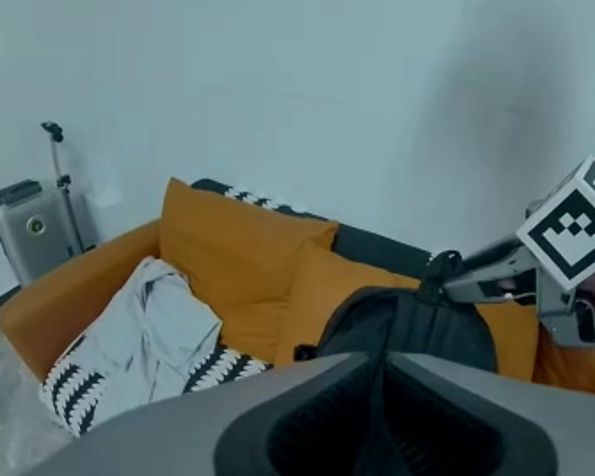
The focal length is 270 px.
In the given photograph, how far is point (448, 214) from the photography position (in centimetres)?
58.9

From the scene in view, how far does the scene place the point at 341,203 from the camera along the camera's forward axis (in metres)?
0.732

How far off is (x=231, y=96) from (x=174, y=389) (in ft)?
2.622

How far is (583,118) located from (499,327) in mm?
509

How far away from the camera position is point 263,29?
2.097 ft

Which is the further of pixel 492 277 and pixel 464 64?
pixel 464 64

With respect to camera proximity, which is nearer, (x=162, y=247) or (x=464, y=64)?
(x=464, y=64)

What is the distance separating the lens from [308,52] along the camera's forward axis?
23.88 inches

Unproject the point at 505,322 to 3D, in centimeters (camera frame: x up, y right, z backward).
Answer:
(-18.9, 42.4, -44.2)

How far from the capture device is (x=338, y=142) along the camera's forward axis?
2.181ft

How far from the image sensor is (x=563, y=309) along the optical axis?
0.153 meters

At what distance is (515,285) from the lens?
19.0 centimetres

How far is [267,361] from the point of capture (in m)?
0.684

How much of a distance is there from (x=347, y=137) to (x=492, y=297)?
0.542 meters

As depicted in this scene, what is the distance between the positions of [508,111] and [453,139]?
141mm

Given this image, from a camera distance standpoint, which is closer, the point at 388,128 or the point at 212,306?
the point at 388,128

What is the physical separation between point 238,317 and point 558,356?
0.808 metres

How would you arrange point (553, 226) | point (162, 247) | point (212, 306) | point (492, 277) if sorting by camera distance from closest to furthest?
point (553, 226)
point (492, 277)
point (212, 306)
point (162, 247)

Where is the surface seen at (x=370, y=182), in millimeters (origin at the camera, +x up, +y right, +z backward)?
(145, 183, -664)

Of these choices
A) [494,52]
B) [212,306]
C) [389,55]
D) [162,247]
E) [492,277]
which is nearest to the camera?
[492,277]

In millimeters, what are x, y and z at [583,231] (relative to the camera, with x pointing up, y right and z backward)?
(2, 194, -119)

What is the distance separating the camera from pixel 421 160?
1.878ft

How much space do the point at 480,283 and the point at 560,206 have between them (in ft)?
0.376
